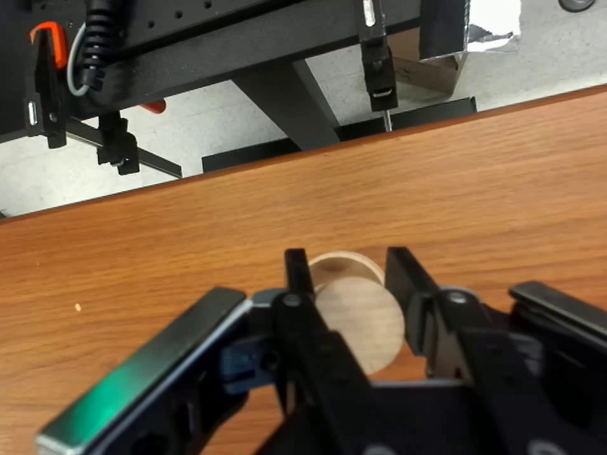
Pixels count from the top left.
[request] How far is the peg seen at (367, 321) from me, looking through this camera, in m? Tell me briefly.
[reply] 0.147 metres or so.
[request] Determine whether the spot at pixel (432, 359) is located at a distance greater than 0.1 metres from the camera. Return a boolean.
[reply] true
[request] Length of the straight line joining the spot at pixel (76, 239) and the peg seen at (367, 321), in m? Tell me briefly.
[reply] Somewhere around 0.259 metres.
